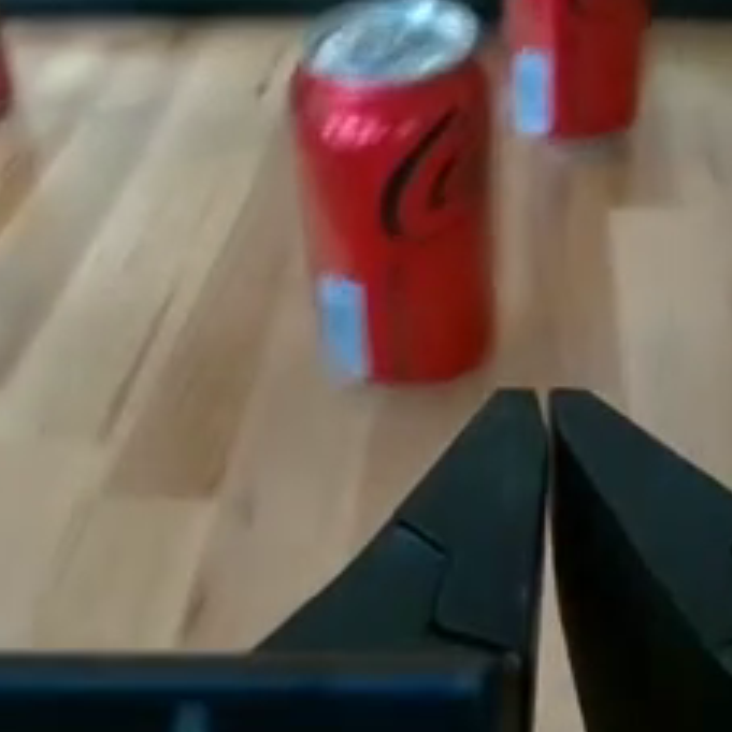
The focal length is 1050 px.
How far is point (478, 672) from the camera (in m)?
0.035
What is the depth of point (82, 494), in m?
0.335
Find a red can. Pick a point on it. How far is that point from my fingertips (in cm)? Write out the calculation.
Where the fingertips would meet: at (549, 440), depth ≈ 11.0 cm
Red can: at (391, 85), depth ≈ 30.0 cm
Forward = object depth - fingertip depth = 30.0 - 11.0 = 19.0 cm
Right of the fingertips ≈ -2.7 cm
Down from the fingertips ≈ -6.8 cm
Distance = √(forward² + right² + down²) = √(19.0² + (-2.7)² + (-6.8)²) = 20.4 cm
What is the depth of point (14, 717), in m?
0.035
